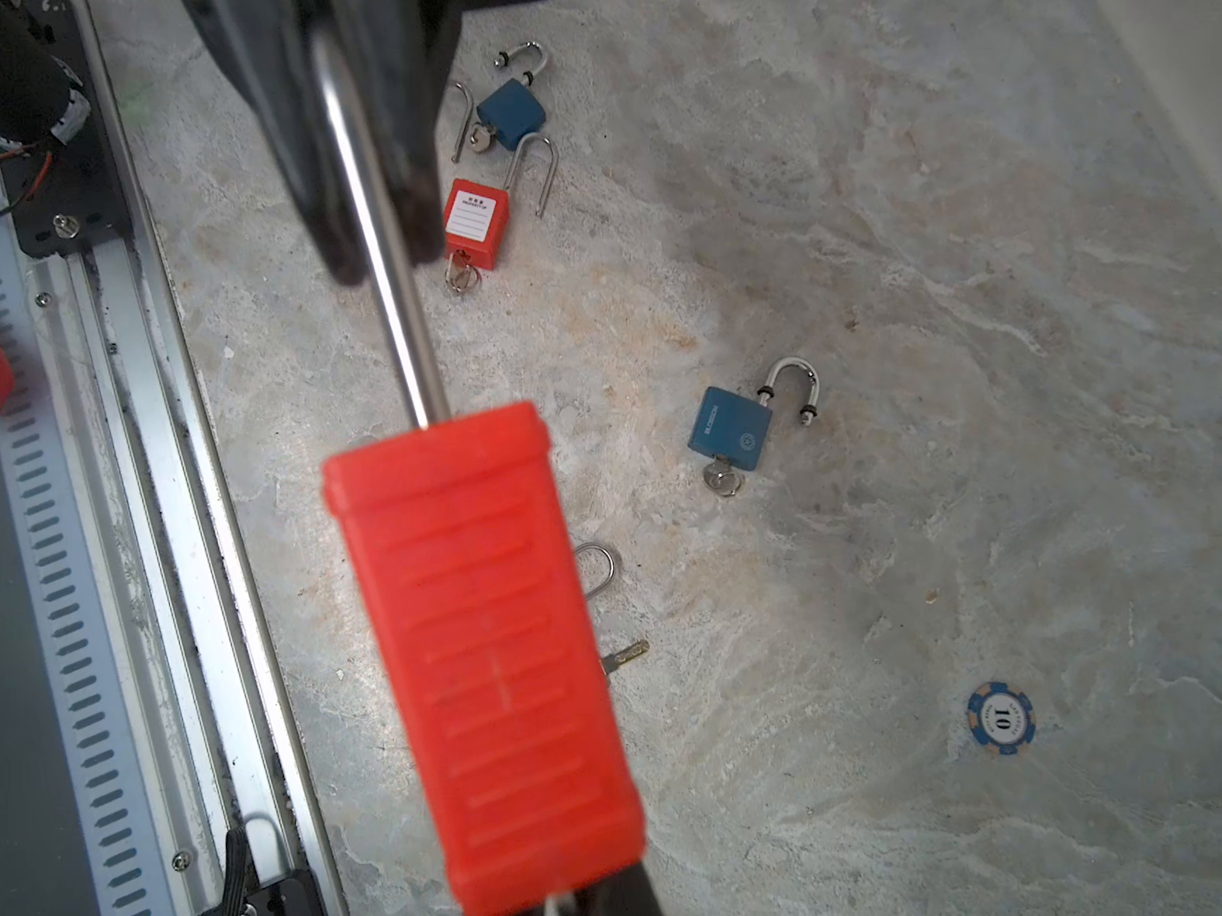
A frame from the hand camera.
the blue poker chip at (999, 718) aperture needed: 0.044 m
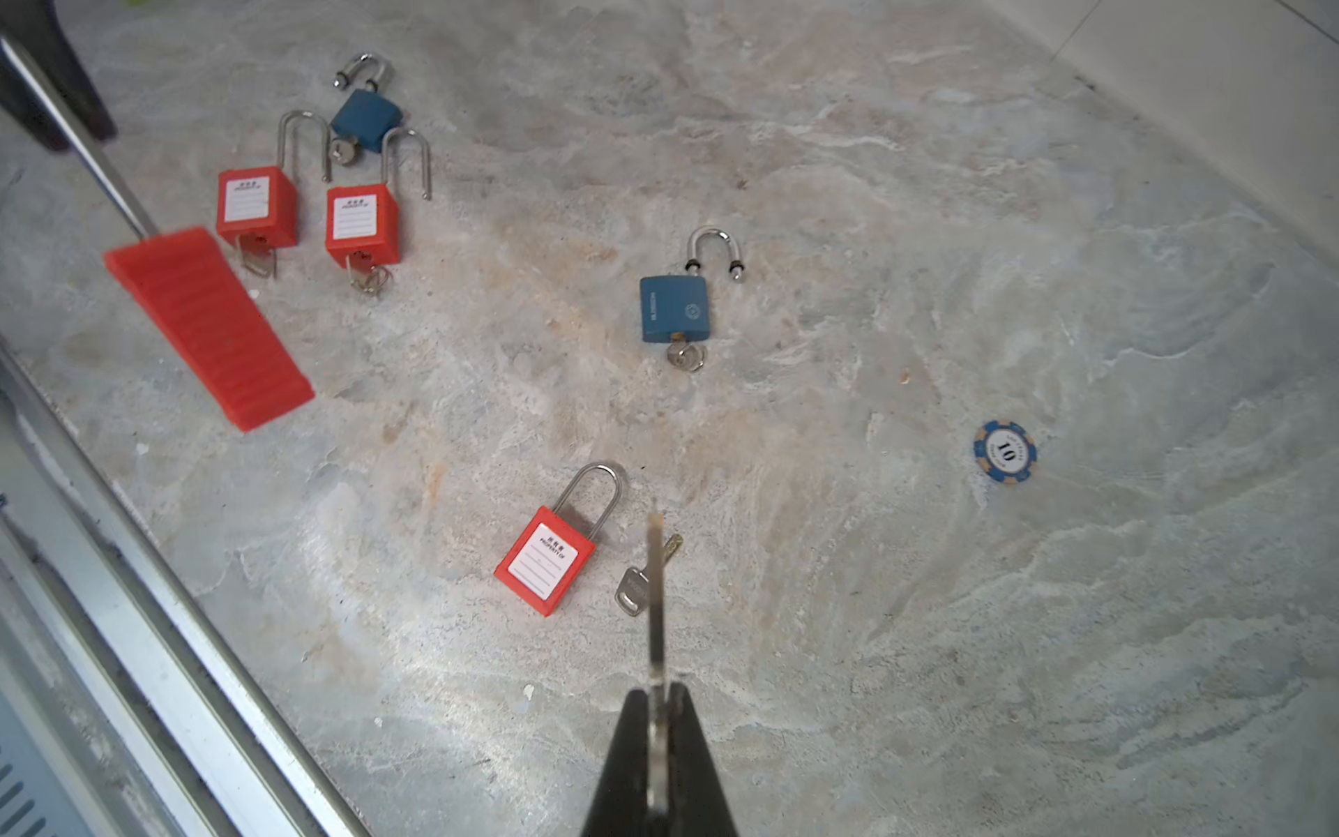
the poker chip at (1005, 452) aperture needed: 0.040 m
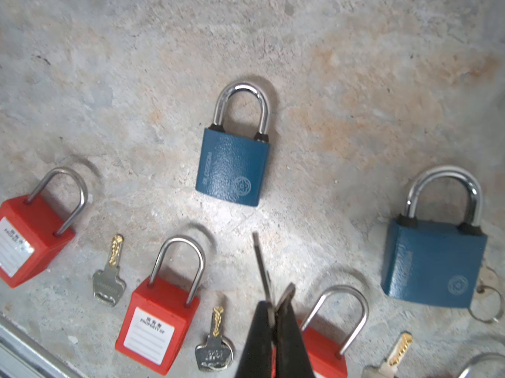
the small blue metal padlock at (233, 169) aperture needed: 0.037 m
